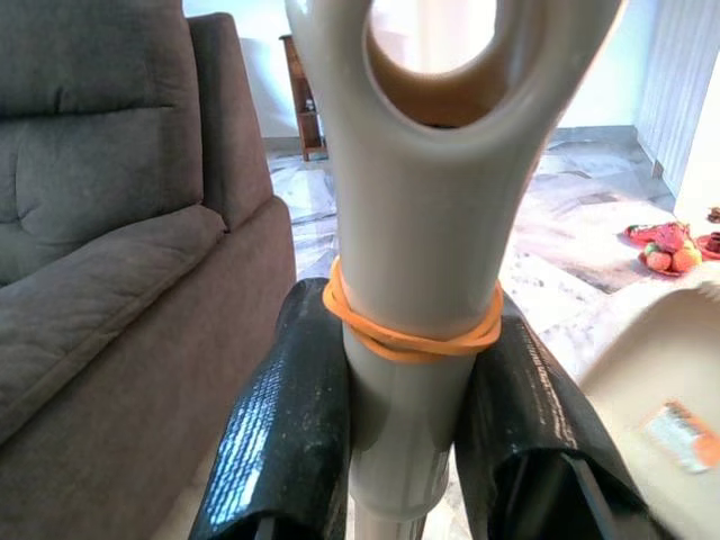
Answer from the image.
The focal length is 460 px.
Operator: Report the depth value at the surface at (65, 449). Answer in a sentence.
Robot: In this image, the depth of the surface at (65, 449) is roughly 54.9cm.
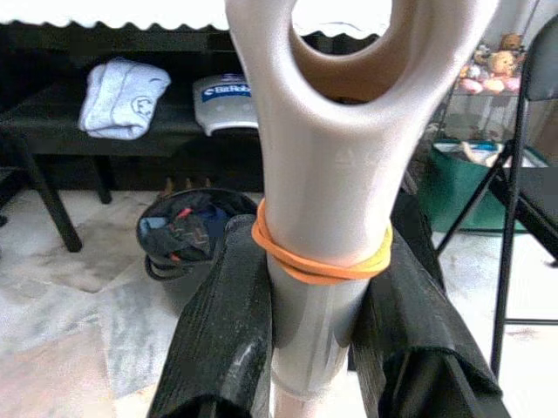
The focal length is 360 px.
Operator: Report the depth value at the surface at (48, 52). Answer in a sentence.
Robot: In this image, the depth of the surface at (48, 52) is roughly 89.1cm.
